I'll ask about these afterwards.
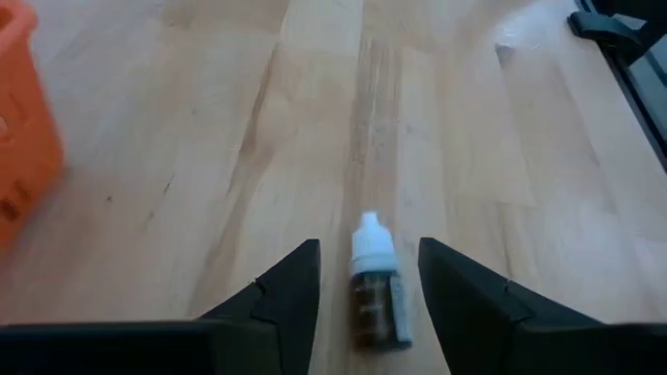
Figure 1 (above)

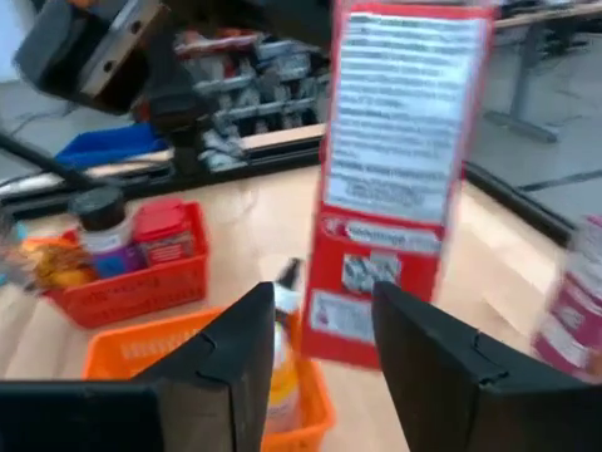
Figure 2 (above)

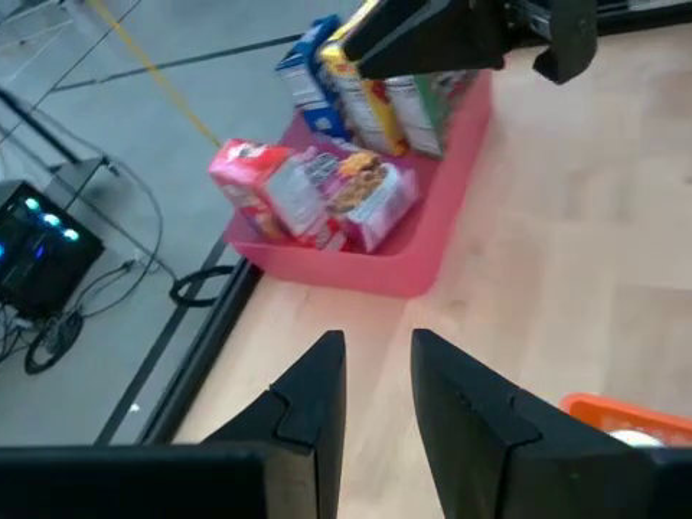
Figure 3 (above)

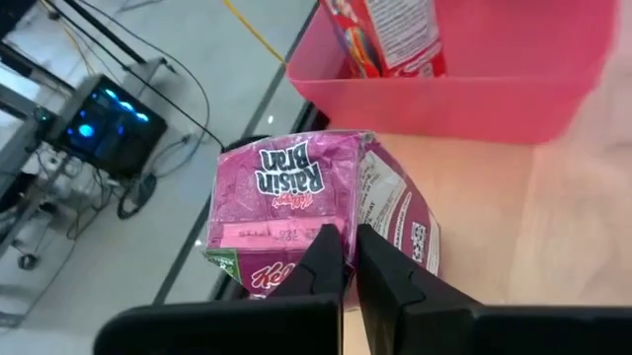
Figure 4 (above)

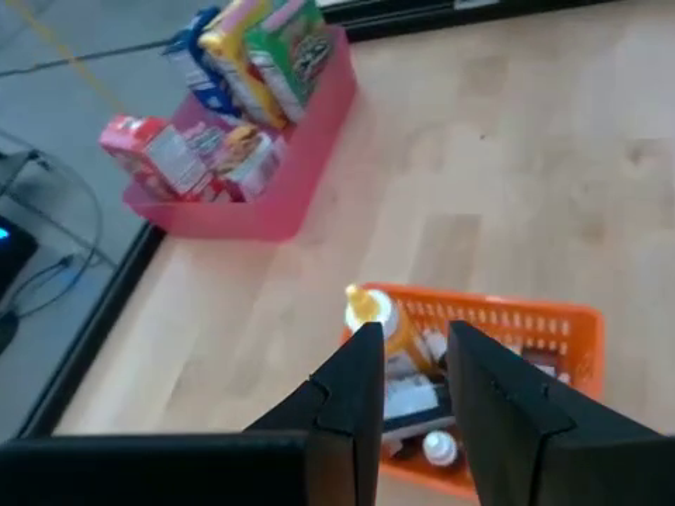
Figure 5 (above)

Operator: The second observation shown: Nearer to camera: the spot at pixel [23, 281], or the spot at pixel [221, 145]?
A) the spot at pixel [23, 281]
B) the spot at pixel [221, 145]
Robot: A
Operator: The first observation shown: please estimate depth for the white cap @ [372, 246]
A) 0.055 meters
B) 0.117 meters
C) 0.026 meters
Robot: B
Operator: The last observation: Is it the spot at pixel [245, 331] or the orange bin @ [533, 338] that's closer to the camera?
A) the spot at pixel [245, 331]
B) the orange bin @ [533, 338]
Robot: B
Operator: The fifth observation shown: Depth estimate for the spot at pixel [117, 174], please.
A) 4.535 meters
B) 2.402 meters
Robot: B
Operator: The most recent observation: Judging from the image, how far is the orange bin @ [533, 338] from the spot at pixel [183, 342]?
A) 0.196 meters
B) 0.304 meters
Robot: B
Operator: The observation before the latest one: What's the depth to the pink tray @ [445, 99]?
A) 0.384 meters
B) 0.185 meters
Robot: B
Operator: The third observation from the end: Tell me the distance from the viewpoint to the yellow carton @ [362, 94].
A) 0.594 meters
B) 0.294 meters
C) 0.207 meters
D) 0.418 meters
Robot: D
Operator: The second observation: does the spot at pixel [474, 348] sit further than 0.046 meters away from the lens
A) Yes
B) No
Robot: A
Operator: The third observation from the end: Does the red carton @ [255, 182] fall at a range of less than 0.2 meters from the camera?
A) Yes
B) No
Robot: B
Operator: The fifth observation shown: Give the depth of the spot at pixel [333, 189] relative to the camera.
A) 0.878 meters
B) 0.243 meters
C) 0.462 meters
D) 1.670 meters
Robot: C
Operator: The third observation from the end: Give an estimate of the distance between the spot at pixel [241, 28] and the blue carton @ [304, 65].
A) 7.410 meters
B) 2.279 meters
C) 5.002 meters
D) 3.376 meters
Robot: D
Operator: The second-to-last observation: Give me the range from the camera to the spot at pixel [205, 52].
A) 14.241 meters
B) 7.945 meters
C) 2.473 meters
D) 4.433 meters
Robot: C
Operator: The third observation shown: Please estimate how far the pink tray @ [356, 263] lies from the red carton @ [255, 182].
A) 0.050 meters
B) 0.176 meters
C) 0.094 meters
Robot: C
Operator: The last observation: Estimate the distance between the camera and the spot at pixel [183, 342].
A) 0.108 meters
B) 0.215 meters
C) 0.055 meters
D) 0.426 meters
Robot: D
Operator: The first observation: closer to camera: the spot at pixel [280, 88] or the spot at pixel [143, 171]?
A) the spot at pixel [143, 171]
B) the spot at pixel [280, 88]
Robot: A
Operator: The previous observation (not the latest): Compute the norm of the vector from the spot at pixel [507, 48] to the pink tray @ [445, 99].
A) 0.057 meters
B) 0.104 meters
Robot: B
